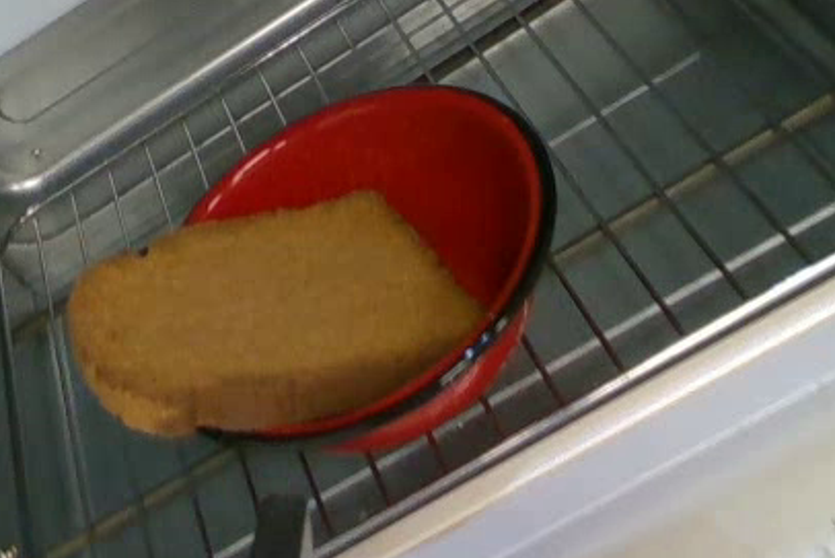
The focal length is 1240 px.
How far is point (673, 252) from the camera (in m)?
0.465
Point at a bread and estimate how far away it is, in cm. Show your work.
Position in the image: (282, 318)
Opposite edges: (77, 358), (454, 282)
Apparent size = sqrt((454 - 77)^2 + (358 - 282)^2) = 385 px
Physical size ≈ 13.2 cm
Depth = focal length * physical size / apparent size = 1240 * 13.2 / 385 = 42.5 cm
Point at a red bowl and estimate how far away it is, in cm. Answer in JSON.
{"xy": [457, 159], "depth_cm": 45.7}
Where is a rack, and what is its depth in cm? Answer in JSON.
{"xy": [739, 138], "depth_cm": 48.3}
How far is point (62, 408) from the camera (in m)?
0.579
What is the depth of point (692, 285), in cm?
45.1
